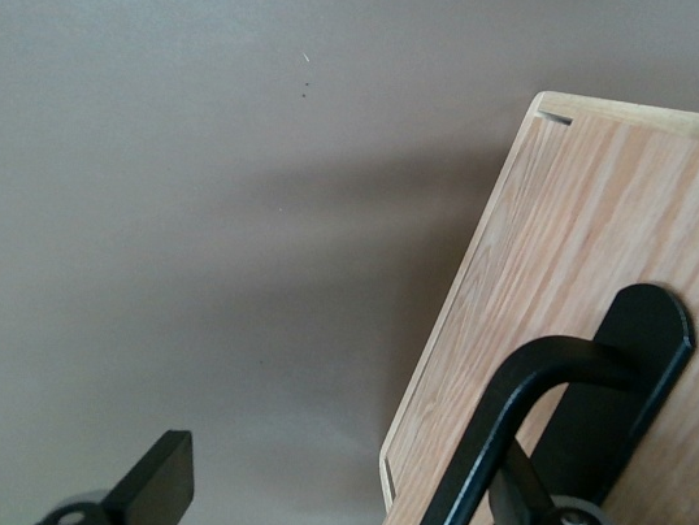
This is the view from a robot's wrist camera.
**Question:** Estimate how far from the lens the black bar handle seen at (490, 422) is.
**Answer:** 130 millimetres

**Question:** Tell me: point (263, 18) or point (668, 299), which is nearer the camera?
**Answer:** point (668, 299)

**Question:** Using depth, how far is point (56, 407) from the black bar handle seen at (490, 422)?
**Answer:** 388 millimetres

**Question:** Next: point (467, 17) or point (560, 235), which is closer to the camera?
**Answer:** point (560, 235)

**Question:** Point (637, 374) and point (463, 221): which of them is farther from the lens?
**Answer:** point (463, 221)

**Question:** Distance of point (56, 407) from the lens?
**Answer:** 404 millimetres

